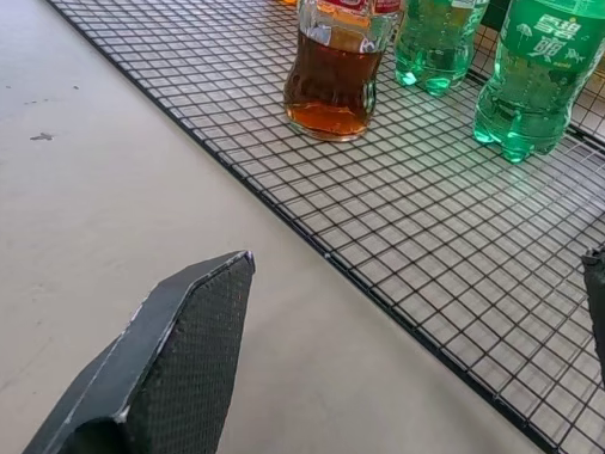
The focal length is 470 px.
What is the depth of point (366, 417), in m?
0.139
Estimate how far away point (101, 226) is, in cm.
17.2
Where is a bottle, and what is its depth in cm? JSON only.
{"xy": [569, 0], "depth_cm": 26.3}
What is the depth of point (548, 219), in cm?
26.3
